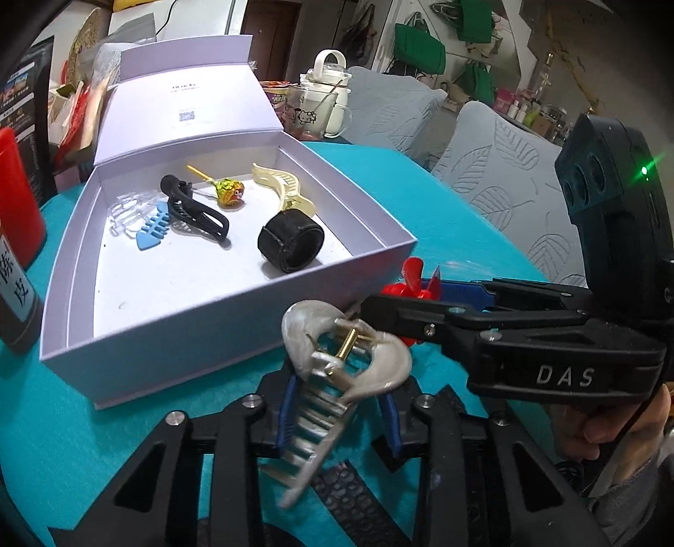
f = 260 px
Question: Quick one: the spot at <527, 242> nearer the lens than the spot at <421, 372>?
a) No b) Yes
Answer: a

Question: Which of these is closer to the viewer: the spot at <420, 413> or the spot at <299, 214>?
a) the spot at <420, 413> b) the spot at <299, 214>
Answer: a

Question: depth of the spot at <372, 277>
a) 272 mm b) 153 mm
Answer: b

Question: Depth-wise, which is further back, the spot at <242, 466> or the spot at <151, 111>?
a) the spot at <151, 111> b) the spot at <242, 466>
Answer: a

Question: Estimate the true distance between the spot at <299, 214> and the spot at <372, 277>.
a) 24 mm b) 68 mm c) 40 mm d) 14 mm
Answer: b

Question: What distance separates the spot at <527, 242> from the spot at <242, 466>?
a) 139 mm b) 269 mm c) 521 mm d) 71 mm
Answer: c

